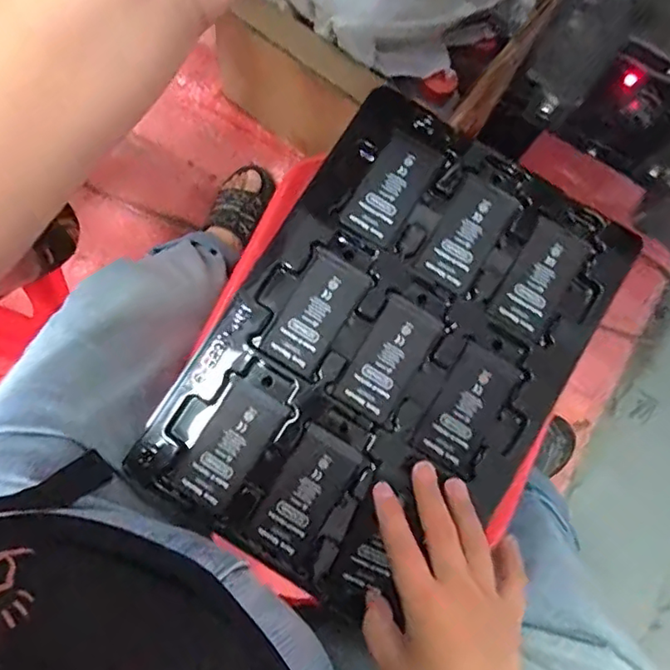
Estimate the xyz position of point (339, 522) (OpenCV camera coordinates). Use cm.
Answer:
(0.3, 12.4, 38.2)

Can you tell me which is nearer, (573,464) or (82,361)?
(82,361)

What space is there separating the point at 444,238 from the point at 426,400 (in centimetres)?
11.7

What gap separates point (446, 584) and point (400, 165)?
11.07 inches

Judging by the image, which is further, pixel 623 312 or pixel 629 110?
pixel 623 312

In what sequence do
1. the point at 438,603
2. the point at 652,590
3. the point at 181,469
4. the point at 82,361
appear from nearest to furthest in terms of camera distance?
1. the point at 438,603
2. the point at 181,469
3. the point at 82,361
4. the point at 652,590

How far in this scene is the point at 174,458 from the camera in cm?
38.3

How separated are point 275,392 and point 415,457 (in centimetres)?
10.4

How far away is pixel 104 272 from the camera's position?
0.564m

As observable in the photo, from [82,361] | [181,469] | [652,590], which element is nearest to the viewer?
[181,469]

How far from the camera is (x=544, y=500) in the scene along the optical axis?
1.982 feet

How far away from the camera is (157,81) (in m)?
0.226

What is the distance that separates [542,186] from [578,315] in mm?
97

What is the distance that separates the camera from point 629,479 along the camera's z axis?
3.194 feet

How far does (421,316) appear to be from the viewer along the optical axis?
1.326ft

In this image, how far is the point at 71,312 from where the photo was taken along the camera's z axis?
50.9 centimetres

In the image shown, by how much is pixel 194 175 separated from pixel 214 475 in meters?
0.732

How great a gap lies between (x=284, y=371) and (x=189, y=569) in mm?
140

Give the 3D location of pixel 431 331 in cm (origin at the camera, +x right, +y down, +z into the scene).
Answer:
(6.8, -0.3, 40.3)

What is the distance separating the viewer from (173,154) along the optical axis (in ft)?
3.249

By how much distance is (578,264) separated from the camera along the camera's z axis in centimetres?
41.4

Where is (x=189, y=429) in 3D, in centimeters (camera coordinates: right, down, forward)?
(-9.8, 6.4, 38.8)

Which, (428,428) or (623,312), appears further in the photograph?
(623,312)
